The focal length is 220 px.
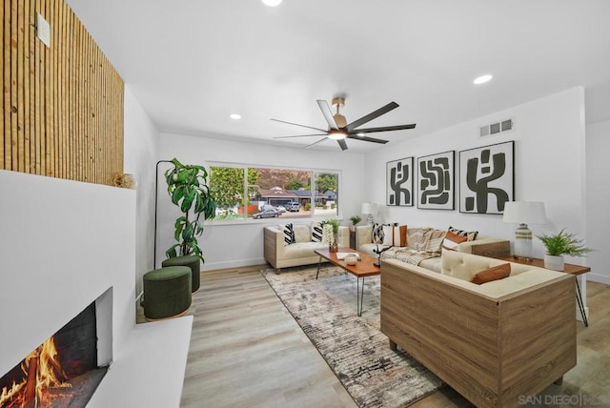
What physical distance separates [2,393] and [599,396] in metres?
3.26

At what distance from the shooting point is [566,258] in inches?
101

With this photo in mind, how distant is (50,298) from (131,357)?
88 cm

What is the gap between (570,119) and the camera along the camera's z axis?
97.4 inches

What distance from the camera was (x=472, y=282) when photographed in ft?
4.83

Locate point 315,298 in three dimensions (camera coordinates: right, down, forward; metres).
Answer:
(0.14, 1.25, 2.95)

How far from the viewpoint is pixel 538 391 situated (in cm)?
134

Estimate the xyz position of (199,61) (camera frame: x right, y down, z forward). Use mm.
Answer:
(-933, -1263, 1978)

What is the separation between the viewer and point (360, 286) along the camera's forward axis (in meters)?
3.38

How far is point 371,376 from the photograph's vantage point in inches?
65.7

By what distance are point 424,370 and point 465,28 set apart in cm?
255

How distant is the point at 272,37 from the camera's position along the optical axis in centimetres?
168

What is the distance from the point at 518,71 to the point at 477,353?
2517 mm

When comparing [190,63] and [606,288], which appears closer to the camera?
[190,63]

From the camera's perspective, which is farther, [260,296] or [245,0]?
[260,296]

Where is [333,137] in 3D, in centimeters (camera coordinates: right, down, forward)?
(35, -82, 277)

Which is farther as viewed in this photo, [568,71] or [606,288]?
[606,288]

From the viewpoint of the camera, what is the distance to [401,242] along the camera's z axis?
4.21 metres

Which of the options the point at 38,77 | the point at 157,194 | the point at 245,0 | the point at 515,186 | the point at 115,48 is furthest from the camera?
the point at 157,194

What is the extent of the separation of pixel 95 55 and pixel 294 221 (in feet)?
12.7

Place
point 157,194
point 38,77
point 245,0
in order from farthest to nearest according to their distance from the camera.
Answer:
point 157,194 → point 245,0 → point 38,77

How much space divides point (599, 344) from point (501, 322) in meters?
1.95

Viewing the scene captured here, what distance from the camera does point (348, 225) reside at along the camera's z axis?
561 cm
